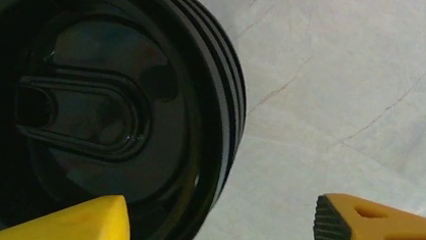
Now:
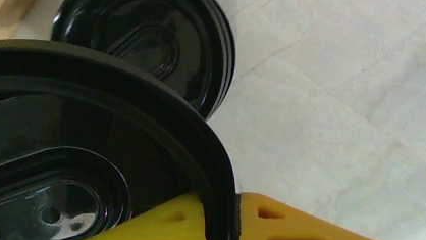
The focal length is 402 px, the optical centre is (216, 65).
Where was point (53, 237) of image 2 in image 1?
out of view
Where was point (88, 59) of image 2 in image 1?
on the gripper
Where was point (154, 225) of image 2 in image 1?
on the gripper
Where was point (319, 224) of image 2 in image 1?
on the gripper
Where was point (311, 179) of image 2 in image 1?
out of view
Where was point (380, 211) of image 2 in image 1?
out of view
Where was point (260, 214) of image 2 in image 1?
on the gripper
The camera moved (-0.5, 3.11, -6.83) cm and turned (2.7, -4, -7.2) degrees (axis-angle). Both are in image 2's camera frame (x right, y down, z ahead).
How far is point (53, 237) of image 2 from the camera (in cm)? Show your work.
Match in image 1: out of view, so can't triangulate
Estimated depth ≈ 10.0 cm
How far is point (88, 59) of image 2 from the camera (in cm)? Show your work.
Match in image 1: it moves with the camera, so can't triangulate
Estimated depth ≈ 7.6 cm
